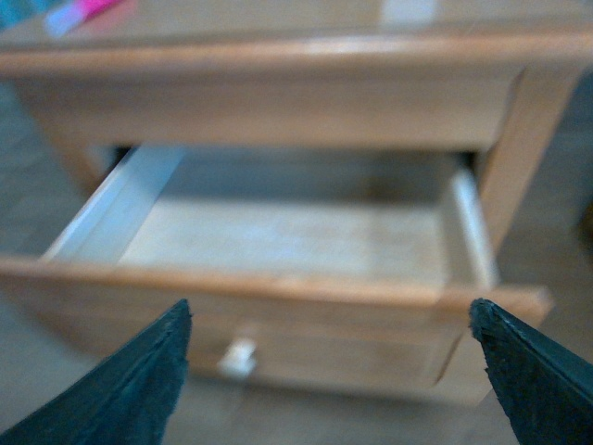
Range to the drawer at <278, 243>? 0.395 m, roughly.
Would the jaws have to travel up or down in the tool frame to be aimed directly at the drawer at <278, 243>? The gripper should go down.
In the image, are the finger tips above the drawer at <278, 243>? No.
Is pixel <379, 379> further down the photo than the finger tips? Yes.
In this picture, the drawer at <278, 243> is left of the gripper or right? Confirmed: left.
